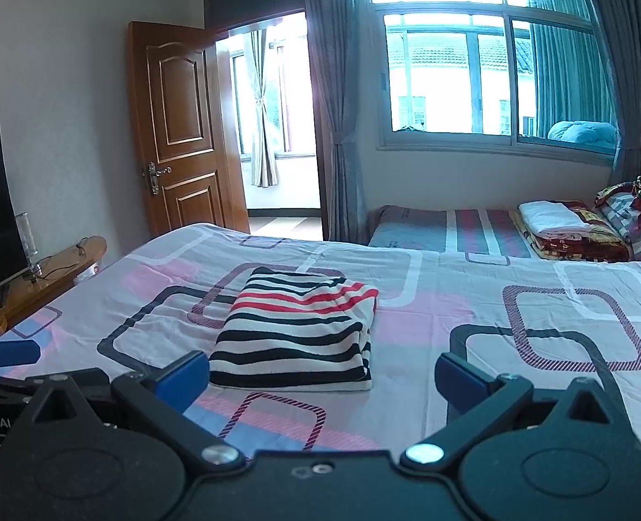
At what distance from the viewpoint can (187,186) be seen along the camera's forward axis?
83.62 inches

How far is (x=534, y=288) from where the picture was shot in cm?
61.5

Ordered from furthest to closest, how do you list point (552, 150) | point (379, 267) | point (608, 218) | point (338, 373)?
1. point (552, 150)
2. point (608, 218)
3. point (379, 267)
4. point (338, 373)

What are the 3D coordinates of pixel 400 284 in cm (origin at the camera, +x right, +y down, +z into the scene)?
(16.0, 4.8, 68.4)

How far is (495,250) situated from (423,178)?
0.789m

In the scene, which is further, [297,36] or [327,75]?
[297,36]

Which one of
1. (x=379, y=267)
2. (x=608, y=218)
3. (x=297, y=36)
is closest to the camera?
(x=379, y=267)

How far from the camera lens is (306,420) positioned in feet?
1.338

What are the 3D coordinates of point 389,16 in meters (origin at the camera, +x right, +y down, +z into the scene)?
(0.421, -1.555, 1.778)

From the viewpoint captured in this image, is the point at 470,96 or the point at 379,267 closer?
the point at 379,267

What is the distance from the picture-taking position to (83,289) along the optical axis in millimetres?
680

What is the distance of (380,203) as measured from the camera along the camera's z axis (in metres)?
2.218

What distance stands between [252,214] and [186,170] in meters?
1.652

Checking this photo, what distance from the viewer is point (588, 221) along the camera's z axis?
4.495ft

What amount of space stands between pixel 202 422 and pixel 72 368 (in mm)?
289

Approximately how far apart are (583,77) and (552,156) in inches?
58.38

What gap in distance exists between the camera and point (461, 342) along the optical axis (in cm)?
50.7

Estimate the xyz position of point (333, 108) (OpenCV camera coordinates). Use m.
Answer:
(0.070, -0.912, 1.950)

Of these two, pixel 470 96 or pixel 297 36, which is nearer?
pixel 470 96

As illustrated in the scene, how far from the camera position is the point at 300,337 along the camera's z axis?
49.2cm

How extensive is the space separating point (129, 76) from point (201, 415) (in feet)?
6.613

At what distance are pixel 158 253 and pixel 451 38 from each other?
2.130 m

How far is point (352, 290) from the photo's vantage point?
0.603 metres
